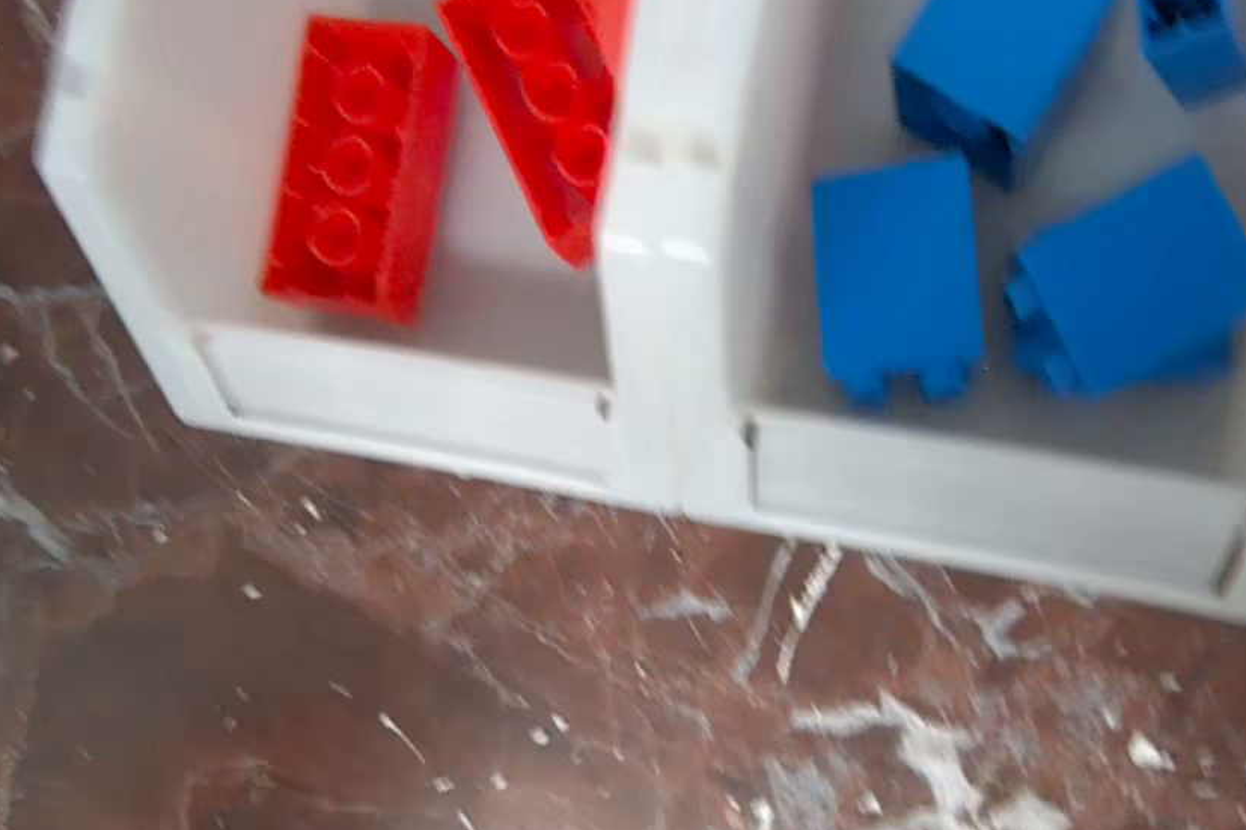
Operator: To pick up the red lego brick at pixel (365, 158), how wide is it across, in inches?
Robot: Around 1.5 inches
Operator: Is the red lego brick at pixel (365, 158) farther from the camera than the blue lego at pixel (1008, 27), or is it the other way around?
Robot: The red lego brick
